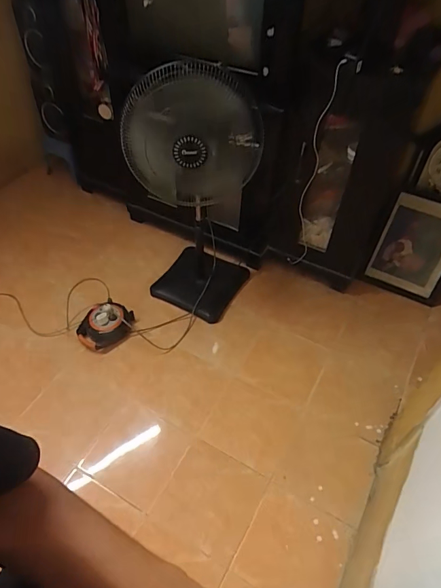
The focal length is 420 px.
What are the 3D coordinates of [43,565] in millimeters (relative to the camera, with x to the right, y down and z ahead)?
(-147, 225, 338)

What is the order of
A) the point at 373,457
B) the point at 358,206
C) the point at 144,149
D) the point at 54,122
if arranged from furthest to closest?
the point at 54,122 → the point at 358,206 → the point at 373,457 → the point at 144,149

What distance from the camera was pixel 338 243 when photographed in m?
1.94

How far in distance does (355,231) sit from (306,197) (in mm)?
281

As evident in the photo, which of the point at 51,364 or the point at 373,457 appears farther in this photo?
the point at 51,364

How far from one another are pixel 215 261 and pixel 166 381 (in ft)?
2.15

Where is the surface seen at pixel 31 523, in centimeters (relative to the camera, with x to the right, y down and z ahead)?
(-15.9, 19.4, 34.4)

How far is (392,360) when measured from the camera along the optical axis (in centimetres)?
172.3

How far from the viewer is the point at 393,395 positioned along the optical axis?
1616 mm

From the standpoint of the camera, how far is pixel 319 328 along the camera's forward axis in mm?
1769

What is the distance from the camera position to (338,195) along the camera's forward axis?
1.83 metres

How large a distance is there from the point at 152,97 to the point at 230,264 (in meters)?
0.91

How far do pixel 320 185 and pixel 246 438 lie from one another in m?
1.07

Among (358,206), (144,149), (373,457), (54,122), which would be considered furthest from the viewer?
(54,122)

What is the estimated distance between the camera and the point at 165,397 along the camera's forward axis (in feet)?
5.20

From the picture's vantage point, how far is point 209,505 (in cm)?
138.4

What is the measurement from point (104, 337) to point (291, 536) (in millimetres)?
993

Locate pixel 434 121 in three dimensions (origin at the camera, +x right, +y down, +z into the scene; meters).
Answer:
(0.806, -0.648, 1.654)

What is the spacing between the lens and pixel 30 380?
161.1 cm

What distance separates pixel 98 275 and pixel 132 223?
1.087 ft

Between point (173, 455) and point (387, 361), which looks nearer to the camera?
point (173, 455)

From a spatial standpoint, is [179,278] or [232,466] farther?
[179,278]

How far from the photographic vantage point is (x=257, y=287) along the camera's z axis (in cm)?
194.3
